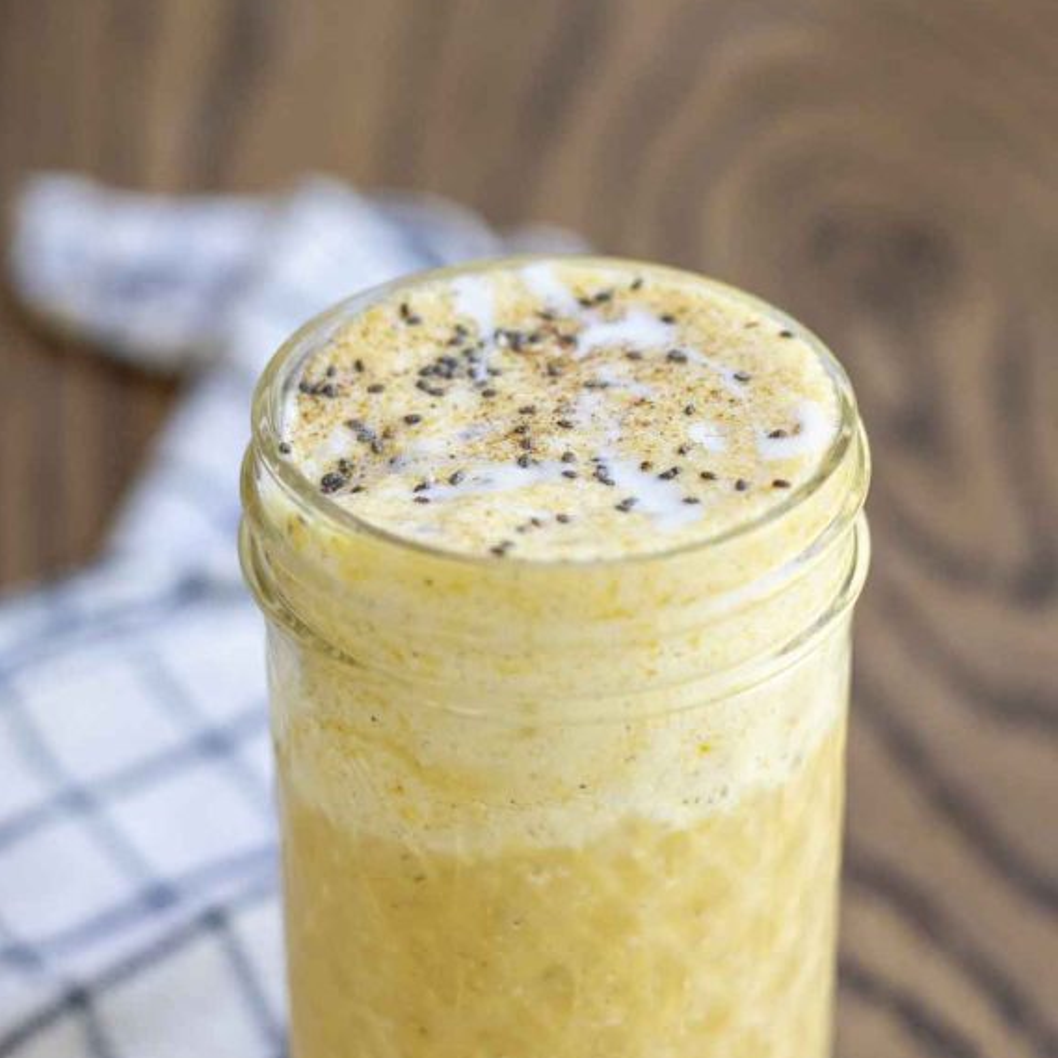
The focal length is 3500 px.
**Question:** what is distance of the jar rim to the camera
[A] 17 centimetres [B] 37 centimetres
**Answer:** [B] 37 centimetres

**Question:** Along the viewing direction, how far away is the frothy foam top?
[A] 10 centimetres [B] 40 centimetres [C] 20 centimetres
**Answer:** [B] 40 centimetres

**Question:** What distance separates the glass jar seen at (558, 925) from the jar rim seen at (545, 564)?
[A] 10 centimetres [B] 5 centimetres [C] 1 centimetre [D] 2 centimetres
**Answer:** [B] 5 centimetres

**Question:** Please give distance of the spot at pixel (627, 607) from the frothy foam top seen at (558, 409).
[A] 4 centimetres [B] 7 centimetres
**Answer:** [A] 4 centimetres

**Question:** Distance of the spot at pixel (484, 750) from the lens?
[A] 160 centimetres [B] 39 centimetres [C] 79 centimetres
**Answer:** [B] 39 centimetres

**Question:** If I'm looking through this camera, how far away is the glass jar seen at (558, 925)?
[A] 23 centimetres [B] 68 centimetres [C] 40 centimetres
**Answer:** [C] 40 centimetres

